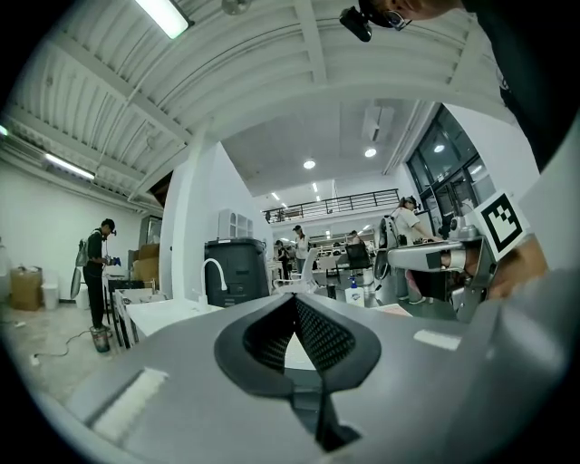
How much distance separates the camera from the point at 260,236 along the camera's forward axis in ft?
13.820

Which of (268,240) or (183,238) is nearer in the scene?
(183,238)

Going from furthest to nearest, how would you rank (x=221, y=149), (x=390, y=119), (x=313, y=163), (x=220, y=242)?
(x=313, y=163)
(x=390, y=119)
(x=221, y=149)
(x=220, y=242)

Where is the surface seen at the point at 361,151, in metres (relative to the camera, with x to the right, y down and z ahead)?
(3.255, -3.660, 5.593)

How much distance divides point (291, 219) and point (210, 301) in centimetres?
583.4

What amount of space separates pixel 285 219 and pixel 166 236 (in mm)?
6133

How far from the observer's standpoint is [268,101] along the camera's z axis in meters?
1.095

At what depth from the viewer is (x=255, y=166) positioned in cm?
630.9

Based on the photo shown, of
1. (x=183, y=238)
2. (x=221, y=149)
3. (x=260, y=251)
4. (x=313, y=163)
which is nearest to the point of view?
(x=183, y=238)

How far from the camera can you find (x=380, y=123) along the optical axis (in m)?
3.648

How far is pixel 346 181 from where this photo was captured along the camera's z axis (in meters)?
6.869

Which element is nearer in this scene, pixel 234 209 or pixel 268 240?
pixel 234 209

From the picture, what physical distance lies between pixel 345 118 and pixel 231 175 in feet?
14.808

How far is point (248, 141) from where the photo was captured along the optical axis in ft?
16.064

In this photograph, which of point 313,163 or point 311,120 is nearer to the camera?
point 311,120

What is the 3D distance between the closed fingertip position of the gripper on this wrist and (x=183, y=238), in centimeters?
130.5

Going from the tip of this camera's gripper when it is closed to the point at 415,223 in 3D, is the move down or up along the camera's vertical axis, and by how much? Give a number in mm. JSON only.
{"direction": "up", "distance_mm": 121}

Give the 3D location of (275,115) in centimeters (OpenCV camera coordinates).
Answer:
(-18.0, -125.1, 125.0)

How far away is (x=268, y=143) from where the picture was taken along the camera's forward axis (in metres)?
5.107

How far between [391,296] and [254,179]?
771.0 centimetres

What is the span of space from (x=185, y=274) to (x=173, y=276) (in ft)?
0.549

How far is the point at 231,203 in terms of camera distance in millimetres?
3035

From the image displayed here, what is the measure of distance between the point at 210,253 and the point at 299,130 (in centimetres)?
538.2

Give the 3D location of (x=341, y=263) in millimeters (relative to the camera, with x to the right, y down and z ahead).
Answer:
(1263, 889, 3373)

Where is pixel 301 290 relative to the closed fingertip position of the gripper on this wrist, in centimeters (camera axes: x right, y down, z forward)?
(8.9, 61.1, 129.0)

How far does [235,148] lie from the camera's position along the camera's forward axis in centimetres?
508.8

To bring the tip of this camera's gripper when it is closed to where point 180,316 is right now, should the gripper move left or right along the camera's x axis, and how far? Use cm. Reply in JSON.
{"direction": "left", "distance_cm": 63.4}
